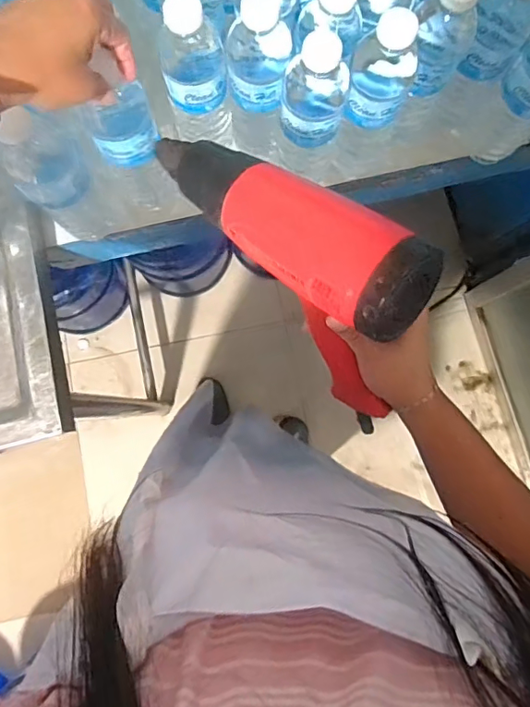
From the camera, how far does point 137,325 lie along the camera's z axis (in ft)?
4.073

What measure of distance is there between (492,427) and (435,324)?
0.326m

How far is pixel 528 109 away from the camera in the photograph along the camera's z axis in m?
0.475

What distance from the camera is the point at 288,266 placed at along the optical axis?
0.341 m

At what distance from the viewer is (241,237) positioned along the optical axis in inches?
14.38

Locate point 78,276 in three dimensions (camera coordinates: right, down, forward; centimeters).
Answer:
(-39.3, -16.8, 105.9)

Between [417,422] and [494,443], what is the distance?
1.128 meters

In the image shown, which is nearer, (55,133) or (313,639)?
(313,639)

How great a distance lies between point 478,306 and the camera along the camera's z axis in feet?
4.524

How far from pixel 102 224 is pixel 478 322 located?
112.6cm

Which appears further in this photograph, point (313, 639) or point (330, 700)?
point (313, 639)

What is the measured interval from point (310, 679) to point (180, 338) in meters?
1.237

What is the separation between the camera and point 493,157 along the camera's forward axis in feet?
1.892

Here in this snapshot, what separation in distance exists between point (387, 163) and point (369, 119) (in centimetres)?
14.4

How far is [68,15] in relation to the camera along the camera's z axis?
30.0 cm

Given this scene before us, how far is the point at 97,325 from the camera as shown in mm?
1406

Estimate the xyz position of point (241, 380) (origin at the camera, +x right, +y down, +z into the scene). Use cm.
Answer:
(-6.7, 6.3, 142.9)

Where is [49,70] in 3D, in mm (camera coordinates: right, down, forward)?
(-134, -176, 298)

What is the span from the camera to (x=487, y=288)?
1343mm

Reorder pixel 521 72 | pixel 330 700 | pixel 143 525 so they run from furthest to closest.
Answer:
pixel 521 72, pixel 143 525, pixel 330 700

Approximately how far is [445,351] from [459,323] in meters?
0.104

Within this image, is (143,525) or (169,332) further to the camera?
(169,332)

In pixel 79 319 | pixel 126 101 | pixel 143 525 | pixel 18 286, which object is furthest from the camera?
pixel 79 319
